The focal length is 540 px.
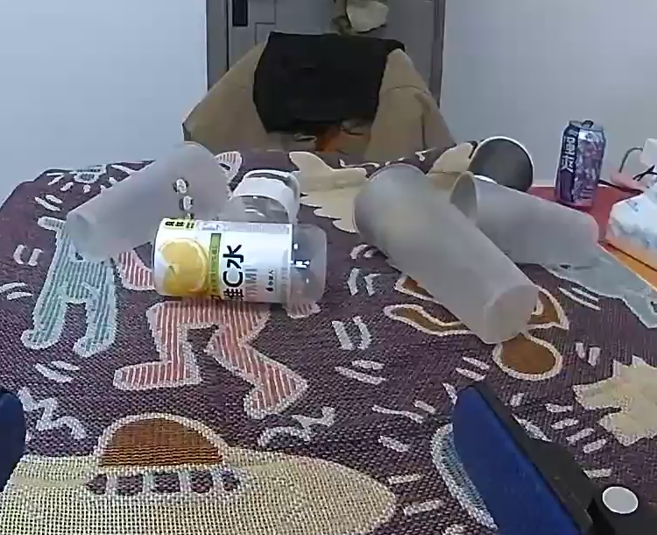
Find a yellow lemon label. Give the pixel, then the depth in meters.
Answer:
(236, 265), 0.397 meters

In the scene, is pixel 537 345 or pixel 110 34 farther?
pixel 110 34

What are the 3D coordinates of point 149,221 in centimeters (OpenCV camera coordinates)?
(-17.0, -4.4, 49.3)

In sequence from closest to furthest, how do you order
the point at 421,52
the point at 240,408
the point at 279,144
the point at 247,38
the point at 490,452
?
the point at 490,452 < the point at 240,408 < the point at 279,144 < the point at 247,38 < the point at 421,52

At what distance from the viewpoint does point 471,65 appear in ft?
5.85

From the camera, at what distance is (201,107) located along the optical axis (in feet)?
3.89

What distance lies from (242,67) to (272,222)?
2.768 feet

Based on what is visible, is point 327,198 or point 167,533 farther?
point 327,198

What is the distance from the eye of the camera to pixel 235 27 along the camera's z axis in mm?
1708

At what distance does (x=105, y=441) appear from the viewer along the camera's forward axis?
0.913 ft

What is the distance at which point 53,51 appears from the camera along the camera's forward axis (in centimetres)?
154.8

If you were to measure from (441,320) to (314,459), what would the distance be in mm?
182

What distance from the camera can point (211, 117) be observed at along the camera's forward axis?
1171 millimetres

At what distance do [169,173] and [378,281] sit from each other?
0.23 metres

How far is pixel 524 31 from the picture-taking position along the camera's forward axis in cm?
146.8

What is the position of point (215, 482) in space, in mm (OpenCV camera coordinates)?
(-56, 114, 262)

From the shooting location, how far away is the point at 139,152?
5.929 ft

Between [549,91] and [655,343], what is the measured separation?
47.59 inches

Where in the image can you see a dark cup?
[499,164]
